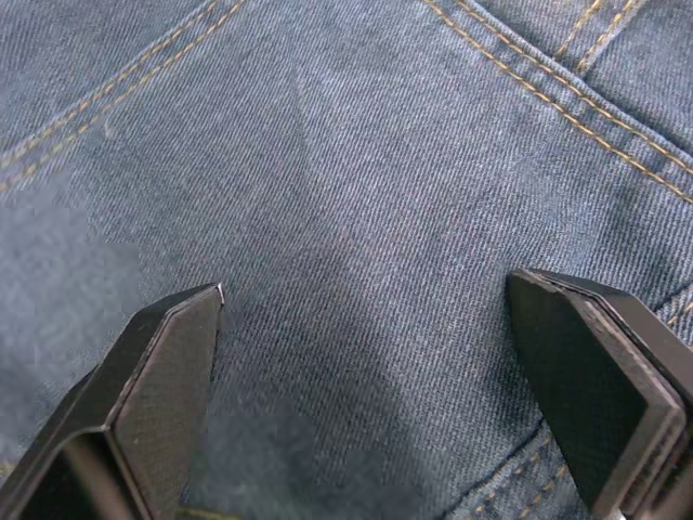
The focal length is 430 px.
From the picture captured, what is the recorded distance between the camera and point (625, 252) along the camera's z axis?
3.85 inches

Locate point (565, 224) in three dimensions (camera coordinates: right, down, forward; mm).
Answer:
(54, -7, 103)

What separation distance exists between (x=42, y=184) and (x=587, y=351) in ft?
0.459

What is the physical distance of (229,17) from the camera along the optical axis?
0.127 meters

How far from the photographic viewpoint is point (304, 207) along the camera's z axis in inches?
4.30

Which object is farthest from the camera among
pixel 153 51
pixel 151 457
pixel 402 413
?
pixel 153 51

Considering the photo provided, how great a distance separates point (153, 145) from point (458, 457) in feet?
0.353

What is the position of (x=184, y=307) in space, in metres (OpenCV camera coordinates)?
(-0.030, 0.010, 0.080)

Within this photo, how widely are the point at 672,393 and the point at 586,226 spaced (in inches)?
2.09

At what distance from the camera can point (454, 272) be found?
10.2cm

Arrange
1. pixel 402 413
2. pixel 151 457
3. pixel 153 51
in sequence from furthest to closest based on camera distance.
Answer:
pixel 153 51, pixel 402 413, pixel 151 457

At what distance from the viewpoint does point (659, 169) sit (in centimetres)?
9.9

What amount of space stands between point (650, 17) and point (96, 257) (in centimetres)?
15.8

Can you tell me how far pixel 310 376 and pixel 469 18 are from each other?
10.3 centimetres

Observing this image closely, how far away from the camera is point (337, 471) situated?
0.299 feet

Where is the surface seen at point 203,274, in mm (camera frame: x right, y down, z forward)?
(-35, 5, 104)

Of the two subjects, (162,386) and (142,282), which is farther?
(142,282)

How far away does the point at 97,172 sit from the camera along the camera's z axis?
0.375 ft

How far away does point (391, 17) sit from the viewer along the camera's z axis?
0.118 m

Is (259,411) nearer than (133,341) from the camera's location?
No

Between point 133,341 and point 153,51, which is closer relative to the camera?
point 133,341

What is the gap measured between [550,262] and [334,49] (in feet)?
0.268

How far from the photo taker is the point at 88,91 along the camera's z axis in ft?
0.424
